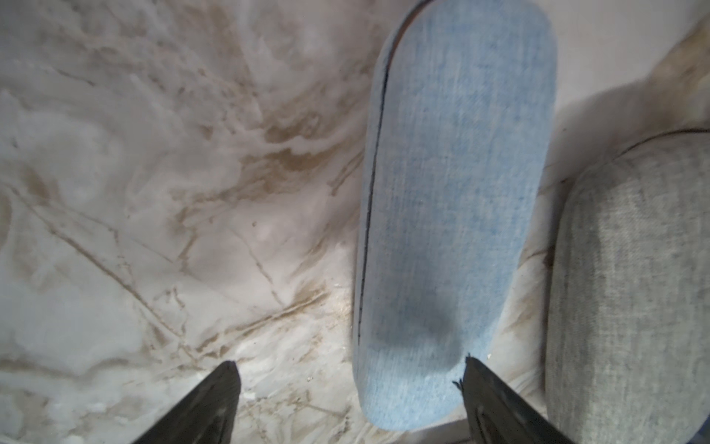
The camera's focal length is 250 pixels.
Q1. What's the distance from the claw tips to the grey fabric case located at <629, 288>? No need to be exact. Reply in plain English.
A1. roughly 102 millimeters

